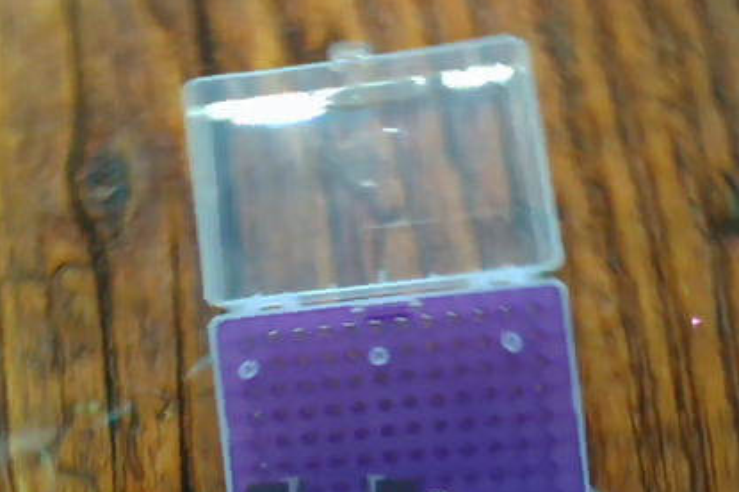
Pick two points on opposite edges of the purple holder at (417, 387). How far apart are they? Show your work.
True size ≈ 12.0 cm
Opposite edges: (222, 436), (578, 400)
Size in pixels = √((578 - 222)² + (436 - 400)²) = 358 px
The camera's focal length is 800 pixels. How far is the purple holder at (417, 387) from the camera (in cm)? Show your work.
Distance from the camera = focal length × true size / size in pixels = 800 × 12.0 / 358 = 26.8 cm
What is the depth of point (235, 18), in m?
0.31
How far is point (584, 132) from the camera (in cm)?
31.2
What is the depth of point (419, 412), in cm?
27.0
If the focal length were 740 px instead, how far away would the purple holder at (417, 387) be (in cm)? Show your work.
Distance from the camera = focal length × true size / size in pixels = 740 × 12.0 / 358 = 24.8 cm
